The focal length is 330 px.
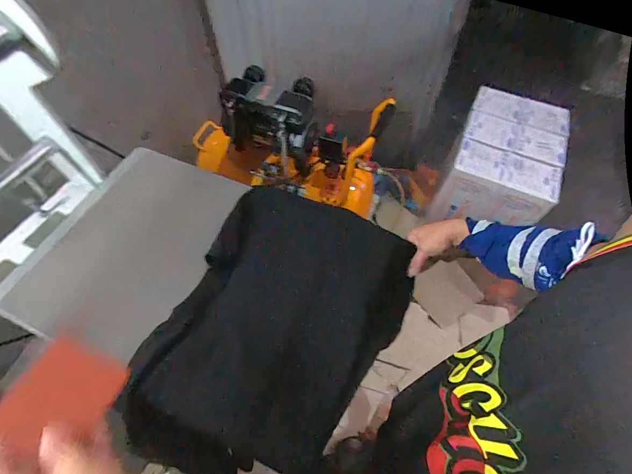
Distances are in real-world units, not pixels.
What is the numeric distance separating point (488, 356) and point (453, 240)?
32.6 cm

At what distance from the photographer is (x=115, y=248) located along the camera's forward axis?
2.245ft

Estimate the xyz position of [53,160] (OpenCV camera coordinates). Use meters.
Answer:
(-0.605, -0.177, 0.766)

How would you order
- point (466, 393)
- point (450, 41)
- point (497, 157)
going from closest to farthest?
1. point (466, 393)
2. point (497, 157)
3. point (450, 41)

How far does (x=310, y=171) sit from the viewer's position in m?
1.105

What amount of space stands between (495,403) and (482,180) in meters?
0.882

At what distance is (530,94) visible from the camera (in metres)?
1.189

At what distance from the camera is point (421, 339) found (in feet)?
4.626

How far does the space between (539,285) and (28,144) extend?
0.991 metres

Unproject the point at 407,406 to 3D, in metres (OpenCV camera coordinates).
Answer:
(0.351, 0.648, 1.274)

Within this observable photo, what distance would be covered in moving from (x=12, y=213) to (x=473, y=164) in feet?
4.021

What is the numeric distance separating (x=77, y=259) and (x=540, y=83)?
152.3 cm

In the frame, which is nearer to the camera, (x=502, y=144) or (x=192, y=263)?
(x=192, y=263)

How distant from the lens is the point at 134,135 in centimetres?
106.5

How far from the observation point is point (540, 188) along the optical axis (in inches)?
39.39

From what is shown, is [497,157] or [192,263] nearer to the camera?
[192,263]

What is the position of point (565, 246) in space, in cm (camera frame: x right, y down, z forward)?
(32.8, 1.3, 43.8)

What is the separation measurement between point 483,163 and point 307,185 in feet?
1.863

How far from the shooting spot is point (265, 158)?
1.089 metres

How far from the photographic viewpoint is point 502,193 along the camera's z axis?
3.311 feet

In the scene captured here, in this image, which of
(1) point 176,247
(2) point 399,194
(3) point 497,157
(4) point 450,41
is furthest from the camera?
(2) point 399,194

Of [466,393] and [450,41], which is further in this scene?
[450,41]

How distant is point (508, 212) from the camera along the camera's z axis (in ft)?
3.439
